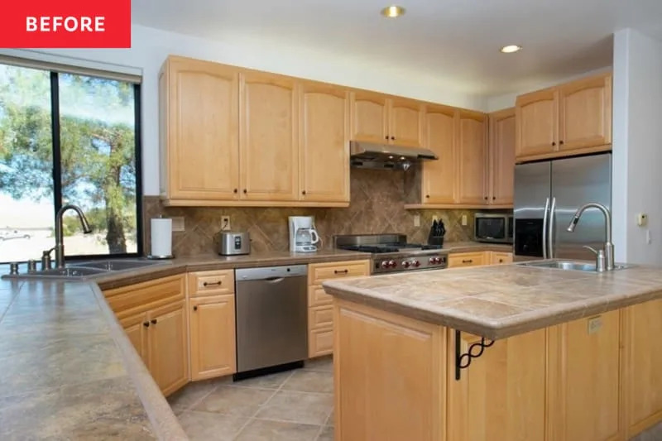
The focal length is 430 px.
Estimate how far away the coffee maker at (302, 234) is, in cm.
359.2
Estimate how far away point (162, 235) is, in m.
3.080
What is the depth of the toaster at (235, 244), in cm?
328.9
